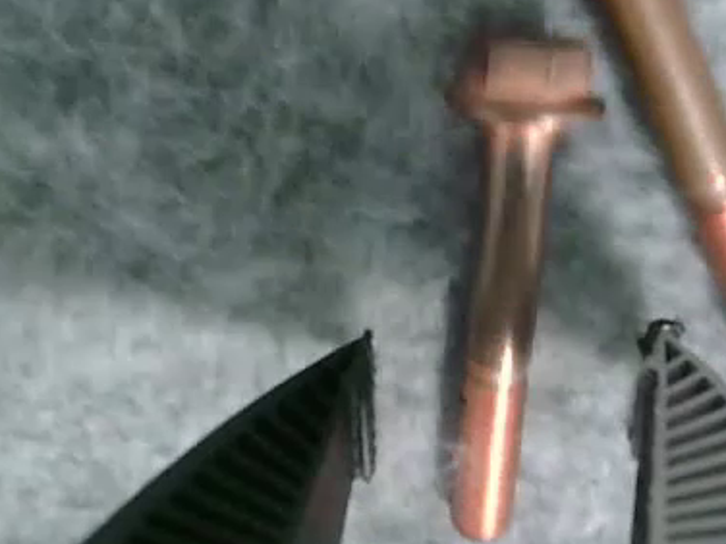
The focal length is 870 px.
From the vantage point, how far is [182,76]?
0.119 meters

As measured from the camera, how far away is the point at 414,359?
13.0 cm

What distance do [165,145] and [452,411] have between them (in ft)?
0.187

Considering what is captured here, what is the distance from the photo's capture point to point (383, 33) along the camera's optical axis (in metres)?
0.116

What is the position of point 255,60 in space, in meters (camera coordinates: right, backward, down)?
(-0.014, -0.118, -0.029)

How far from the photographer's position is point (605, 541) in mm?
138

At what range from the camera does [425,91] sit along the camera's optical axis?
118 millimetres

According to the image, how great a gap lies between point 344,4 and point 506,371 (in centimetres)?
5.5

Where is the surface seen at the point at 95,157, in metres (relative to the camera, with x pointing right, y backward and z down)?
(-0.037, -0.123, -0.016)

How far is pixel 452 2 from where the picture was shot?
11.4 centimetres

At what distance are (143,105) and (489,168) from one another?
48mm

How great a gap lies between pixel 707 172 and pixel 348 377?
5.5cm

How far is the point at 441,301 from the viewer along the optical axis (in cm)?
12.7

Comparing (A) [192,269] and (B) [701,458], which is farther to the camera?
(A) [192,269]

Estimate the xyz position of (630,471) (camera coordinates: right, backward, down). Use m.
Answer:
(0.041, -0.134, 0.031)

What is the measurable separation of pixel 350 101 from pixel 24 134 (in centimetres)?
4.5

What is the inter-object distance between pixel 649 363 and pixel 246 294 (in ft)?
0.190

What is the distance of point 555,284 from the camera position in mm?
125

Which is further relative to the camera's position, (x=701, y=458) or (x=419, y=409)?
(x=419, y=409)

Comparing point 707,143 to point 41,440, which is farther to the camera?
point 41,440

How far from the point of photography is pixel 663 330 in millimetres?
125
